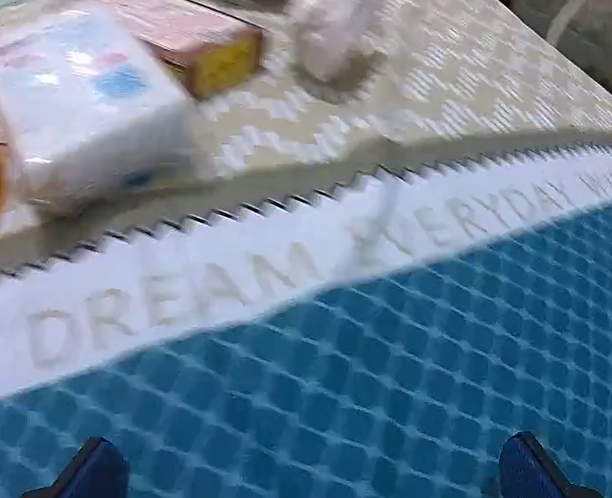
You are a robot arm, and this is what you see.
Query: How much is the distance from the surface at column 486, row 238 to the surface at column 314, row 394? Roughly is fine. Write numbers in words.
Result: one hundred one millimetres
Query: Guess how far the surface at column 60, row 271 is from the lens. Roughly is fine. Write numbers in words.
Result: one hundred forty millimetres
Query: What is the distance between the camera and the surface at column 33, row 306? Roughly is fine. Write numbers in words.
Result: one hundred thirty-one millimetres
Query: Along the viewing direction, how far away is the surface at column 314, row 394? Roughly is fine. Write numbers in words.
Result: one hundred thirty millimetres
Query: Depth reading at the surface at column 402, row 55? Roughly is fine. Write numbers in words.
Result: two hundred seventy-six millimetres
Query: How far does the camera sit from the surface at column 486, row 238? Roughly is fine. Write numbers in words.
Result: one hundred eighty-five millimetres
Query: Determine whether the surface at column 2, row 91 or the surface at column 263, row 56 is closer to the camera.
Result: the surface at column 2, row 91
